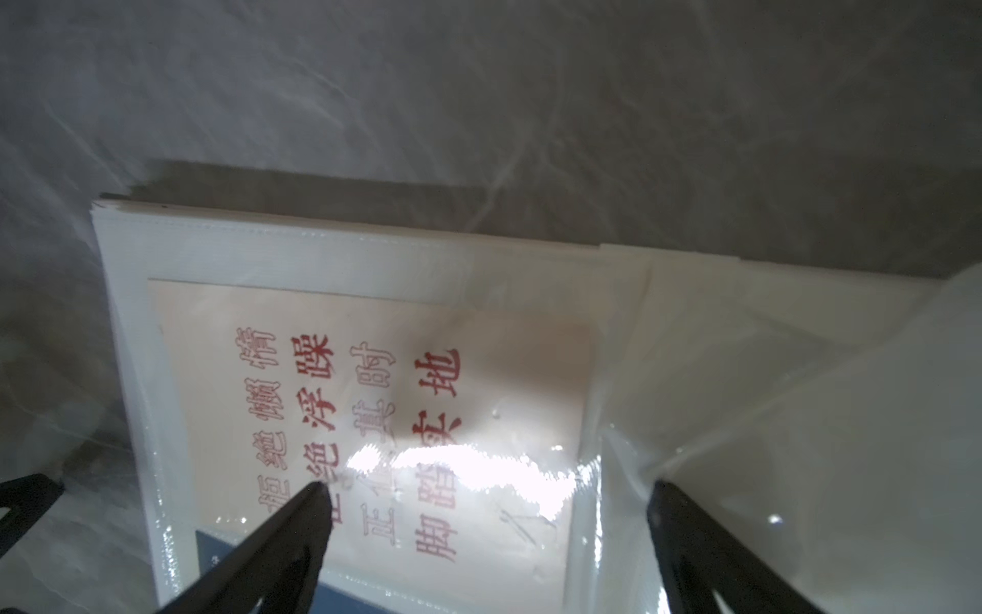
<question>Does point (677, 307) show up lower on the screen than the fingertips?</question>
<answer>No.</answer>
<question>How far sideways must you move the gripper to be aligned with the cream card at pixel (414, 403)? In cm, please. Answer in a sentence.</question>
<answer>My estimate is 2.5cm to the left.</answer>
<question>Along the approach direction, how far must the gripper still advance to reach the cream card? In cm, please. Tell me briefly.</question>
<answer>About 2.4cm, forward only.</answer>
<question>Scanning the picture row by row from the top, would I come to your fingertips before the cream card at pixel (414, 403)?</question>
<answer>No.</answer>
